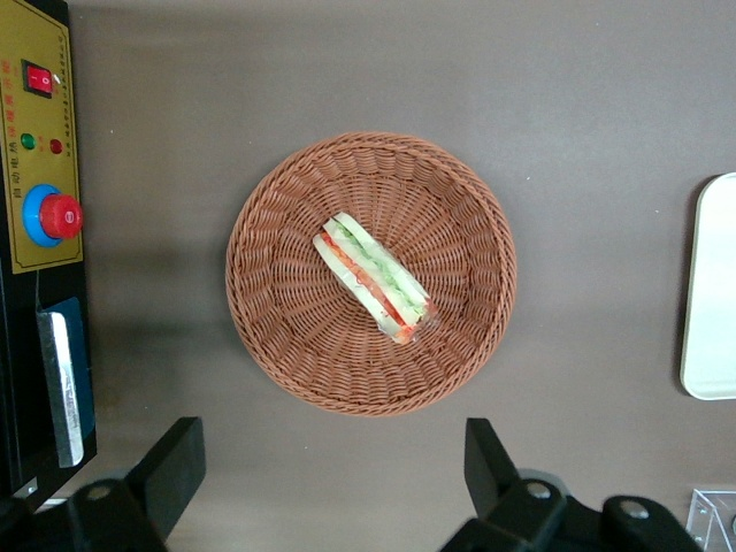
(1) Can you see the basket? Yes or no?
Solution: yes
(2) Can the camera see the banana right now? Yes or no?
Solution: no
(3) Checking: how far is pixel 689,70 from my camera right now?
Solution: 0.456 m
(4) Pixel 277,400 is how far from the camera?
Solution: 0.534 m
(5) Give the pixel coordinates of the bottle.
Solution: There isn't a bottle in this view.
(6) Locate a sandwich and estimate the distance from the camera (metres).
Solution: 373,278, 0.410 m
